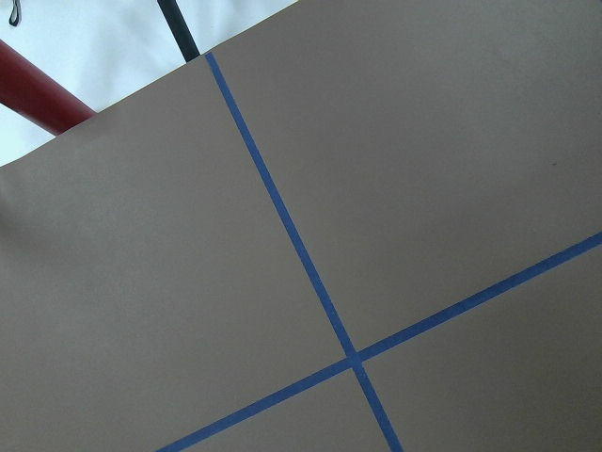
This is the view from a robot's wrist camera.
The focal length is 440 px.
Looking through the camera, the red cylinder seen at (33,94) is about 538 millimeters away.
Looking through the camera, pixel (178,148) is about 508 millimeters away.
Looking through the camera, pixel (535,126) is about 433 millimeters away.
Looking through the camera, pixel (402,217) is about 438 millimeters away.
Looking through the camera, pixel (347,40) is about 498 millimeters away.
